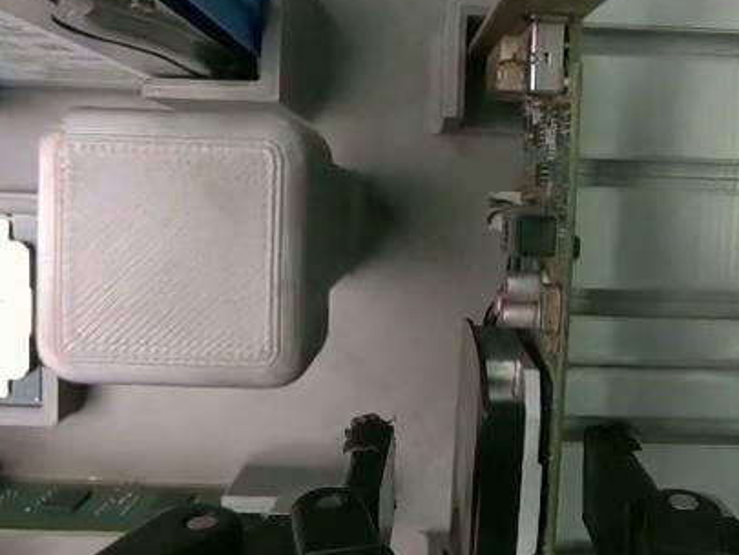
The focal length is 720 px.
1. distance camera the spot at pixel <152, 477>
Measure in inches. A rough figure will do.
9 in
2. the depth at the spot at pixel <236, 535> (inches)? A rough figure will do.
4 in
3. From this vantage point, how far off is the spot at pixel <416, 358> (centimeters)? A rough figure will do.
22 cm
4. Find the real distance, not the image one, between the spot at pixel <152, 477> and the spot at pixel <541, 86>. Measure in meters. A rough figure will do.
0.17 m
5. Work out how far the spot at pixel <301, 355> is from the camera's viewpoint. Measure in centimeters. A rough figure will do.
8 cm
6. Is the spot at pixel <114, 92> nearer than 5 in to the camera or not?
no
